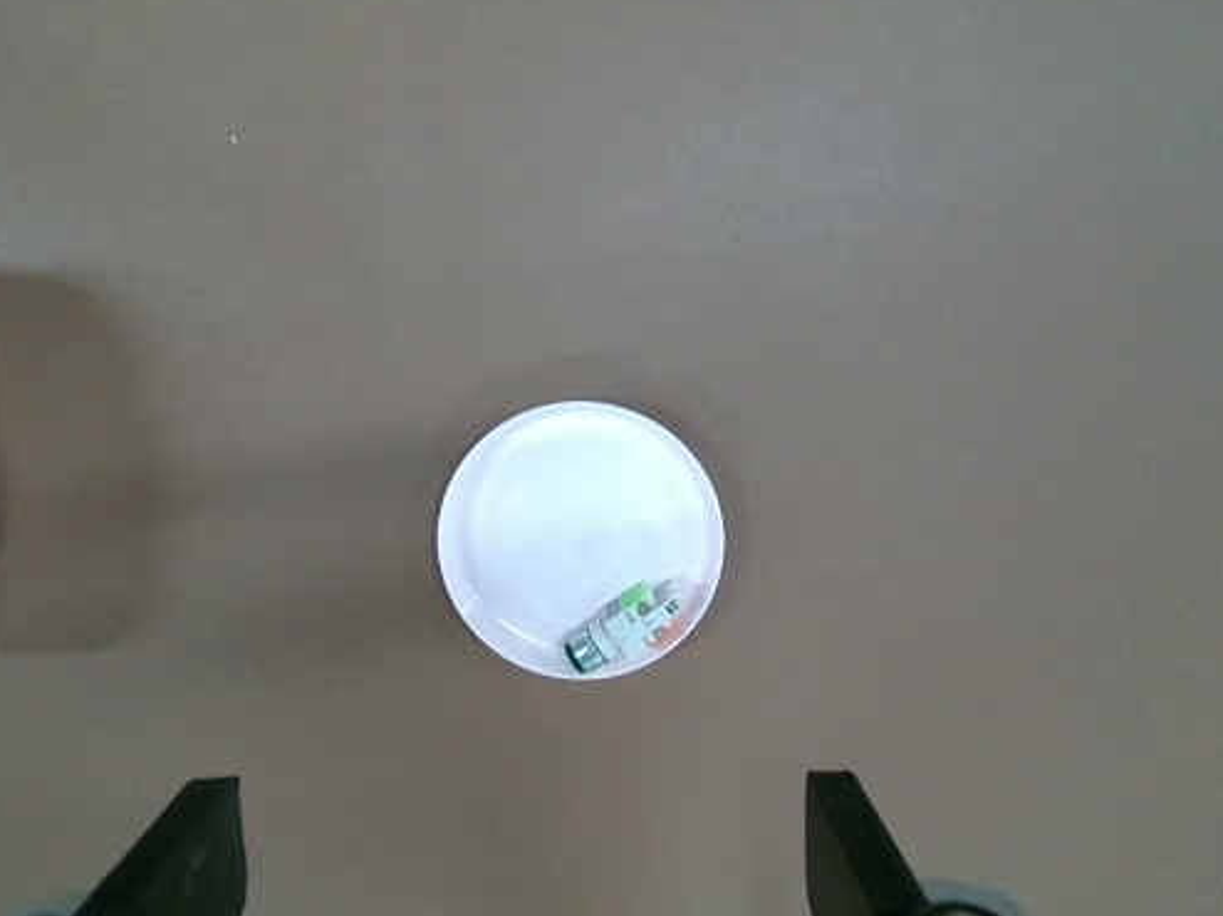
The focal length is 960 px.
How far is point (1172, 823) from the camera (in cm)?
65.5
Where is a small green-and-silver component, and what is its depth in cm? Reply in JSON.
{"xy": [639, 615], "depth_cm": 60.9}
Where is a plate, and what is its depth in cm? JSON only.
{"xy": [578, 503], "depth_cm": 62.6}
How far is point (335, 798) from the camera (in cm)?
67.0
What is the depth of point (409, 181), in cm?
60.0
